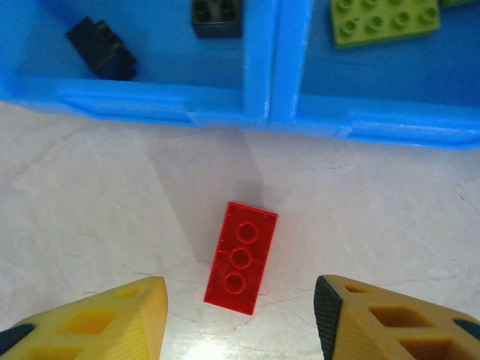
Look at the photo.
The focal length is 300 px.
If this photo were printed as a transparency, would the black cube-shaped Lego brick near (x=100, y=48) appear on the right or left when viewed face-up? left
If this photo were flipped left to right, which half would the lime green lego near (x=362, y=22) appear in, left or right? left
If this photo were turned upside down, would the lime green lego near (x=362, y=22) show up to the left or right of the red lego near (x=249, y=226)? left
